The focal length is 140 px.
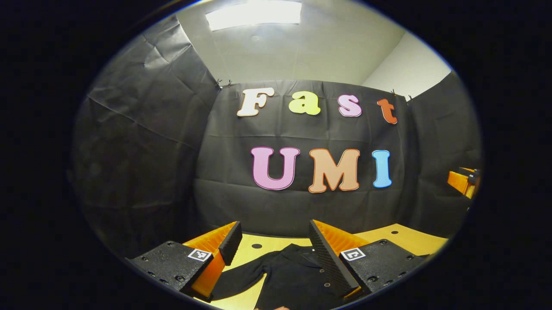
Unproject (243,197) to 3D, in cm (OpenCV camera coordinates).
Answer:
(-19.3, 28.4, 77.4)

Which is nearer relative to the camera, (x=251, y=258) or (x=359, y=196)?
(x=251, y=258)

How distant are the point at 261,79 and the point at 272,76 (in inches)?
8.88

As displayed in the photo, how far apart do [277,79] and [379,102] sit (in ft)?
3.00

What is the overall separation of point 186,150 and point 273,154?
21.79 inches

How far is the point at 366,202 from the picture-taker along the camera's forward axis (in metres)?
0.66

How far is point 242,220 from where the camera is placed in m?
0.74

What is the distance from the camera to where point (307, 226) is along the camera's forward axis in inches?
27.62

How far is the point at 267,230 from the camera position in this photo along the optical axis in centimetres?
71.9

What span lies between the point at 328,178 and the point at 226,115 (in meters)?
0.91

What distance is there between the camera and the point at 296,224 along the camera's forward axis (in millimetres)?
713

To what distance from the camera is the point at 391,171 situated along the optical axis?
0.66 m

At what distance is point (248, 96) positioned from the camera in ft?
3.34

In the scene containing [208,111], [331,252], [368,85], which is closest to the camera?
[331,252]

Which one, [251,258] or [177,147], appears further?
[177,147]

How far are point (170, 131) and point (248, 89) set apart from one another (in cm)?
78.4

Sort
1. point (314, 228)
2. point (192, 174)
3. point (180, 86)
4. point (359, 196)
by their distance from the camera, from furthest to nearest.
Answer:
point (192, 174) → point (359, 196) → point (180, 86) → point (314, 228)

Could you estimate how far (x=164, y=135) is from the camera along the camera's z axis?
1.622 feet

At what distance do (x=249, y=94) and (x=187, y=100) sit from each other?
1.758 feet

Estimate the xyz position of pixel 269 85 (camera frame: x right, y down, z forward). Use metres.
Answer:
(-0.052, -0.693, 1.026)

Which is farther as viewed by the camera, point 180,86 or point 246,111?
point 246,111

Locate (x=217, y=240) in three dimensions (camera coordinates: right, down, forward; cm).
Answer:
(-5.5, 9.1, 9.8)

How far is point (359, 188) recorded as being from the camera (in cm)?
69.8
